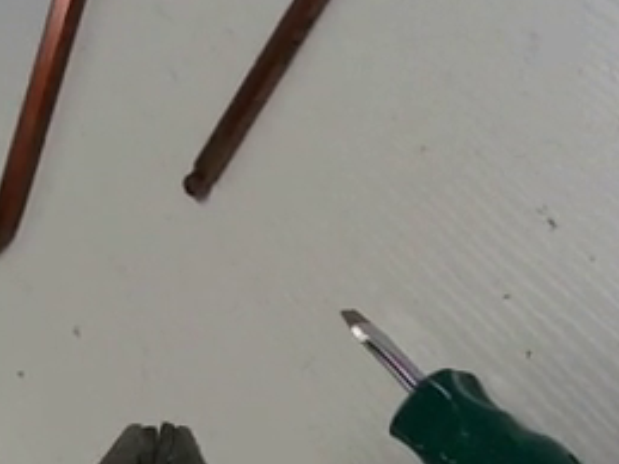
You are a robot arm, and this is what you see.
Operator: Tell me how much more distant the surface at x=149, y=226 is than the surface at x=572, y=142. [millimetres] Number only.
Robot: 71
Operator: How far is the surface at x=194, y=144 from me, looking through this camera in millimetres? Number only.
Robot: 329
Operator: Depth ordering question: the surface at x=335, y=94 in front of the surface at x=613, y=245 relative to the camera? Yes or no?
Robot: no
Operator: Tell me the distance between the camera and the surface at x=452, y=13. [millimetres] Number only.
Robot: 287
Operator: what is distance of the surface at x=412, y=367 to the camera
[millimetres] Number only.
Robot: 277
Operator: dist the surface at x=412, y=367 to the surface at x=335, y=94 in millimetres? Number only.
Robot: 89
